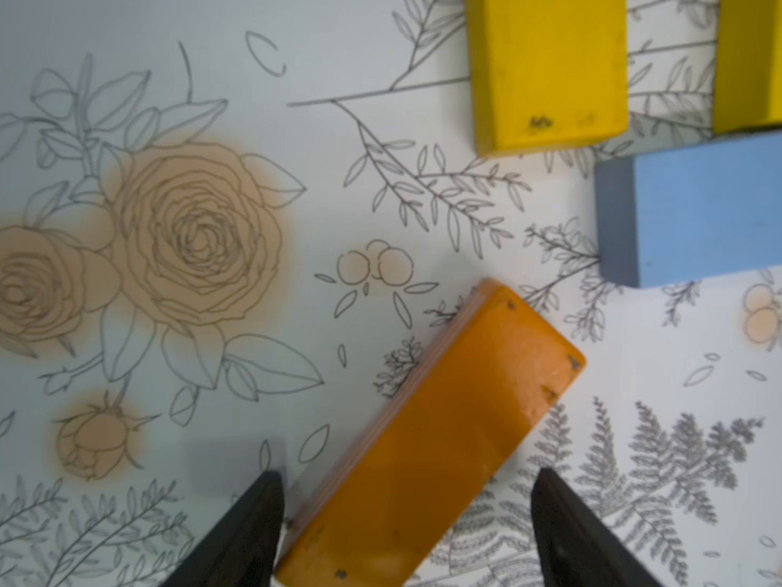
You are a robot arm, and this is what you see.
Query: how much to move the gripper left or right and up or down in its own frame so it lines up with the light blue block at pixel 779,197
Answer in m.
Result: 0.086 m right, then 0.067 m up
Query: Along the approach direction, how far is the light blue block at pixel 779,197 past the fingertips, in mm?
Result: around 19 mm
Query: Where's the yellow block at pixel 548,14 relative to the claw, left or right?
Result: right
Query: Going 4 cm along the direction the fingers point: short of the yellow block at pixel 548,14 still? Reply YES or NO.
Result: NO
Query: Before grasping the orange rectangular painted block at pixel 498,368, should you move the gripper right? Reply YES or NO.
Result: YES
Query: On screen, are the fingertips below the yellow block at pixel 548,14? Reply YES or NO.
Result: YES
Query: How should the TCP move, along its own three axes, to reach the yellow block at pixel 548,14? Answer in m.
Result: 0.029 m right, then 0.100 m up, then 0.025 m forward
